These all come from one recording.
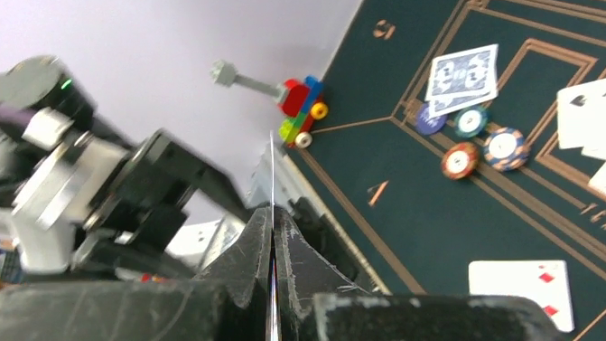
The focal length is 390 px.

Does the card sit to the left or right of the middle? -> right
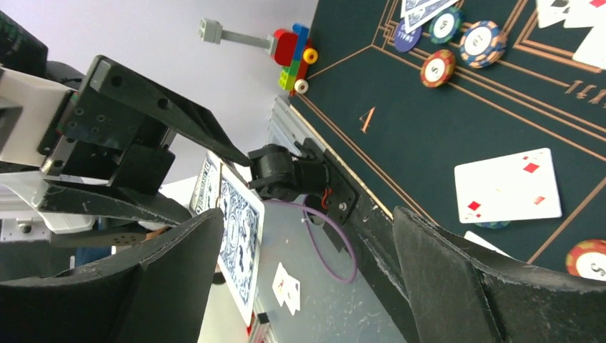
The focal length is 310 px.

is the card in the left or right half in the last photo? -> right
